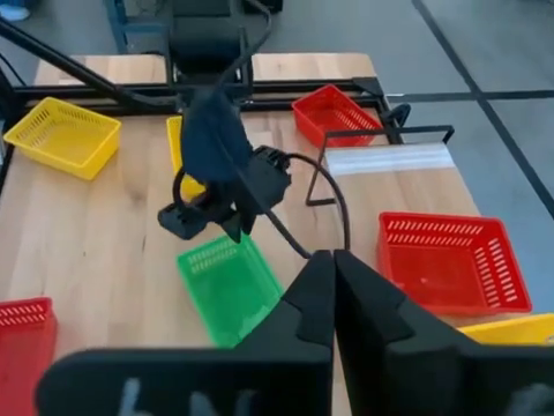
| the yellow basket seen at (64,136) measured width | 15.9 centimetres. |
| far object the yellow basket seen at (64,136) vs the red basket seen at (446,254) | The yellow basket. |
| real distance the red basket seen at (446,254) to the yellow basket seen at (64,136) | 67.5 centimetres. |
